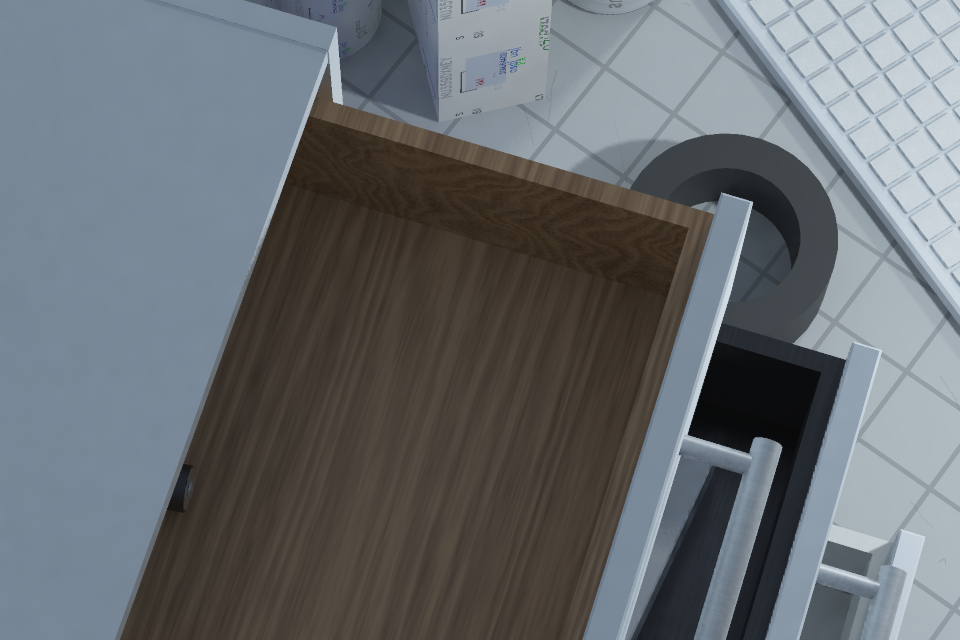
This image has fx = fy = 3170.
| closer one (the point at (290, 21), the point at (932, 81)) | The point at (290, 21) |
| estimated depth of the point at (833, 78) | 1.74 metres |
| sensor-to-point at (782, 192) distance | 1.68 metres |
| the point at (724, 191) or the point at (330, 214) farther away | The point at (724, 191) |
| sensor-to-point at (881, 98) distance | 1.73 metres |
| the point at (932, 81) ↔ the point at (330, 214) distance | 0.59 metres |
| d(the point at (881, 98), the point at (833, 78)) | 0.03 metres |
